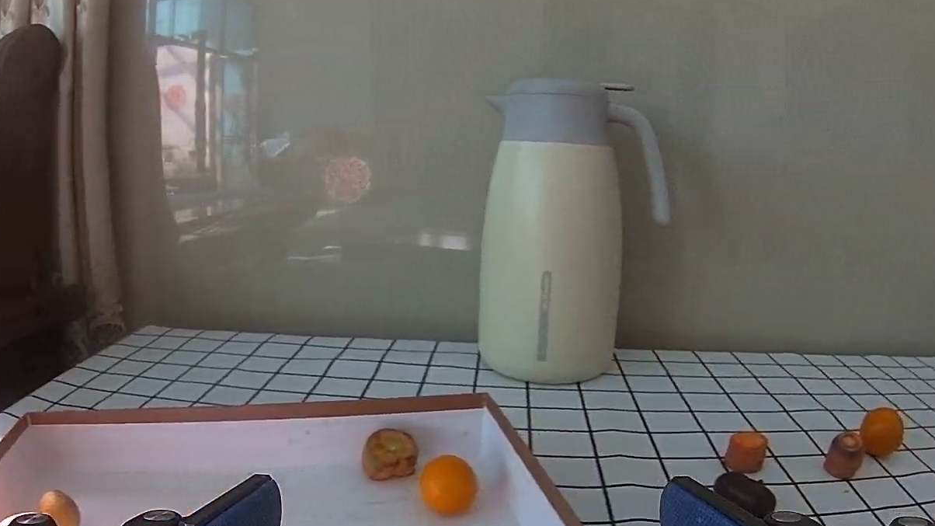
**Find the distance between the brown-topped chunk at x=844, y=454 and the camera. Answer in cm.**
35.2 cm.

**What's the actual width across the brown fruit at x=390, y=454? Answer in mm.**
35 mm.

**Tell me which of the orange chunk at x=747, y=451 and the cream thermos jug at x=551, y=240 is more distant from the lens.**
The cream thermos jug.

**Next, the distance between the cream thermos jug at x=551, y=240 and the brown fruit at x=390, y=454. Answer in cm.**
23.5 cm.

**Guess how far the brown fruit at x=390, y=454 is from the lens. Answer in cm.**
35.5 cm.

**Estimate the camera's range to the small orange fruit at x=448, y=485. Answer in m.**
0.320 m.

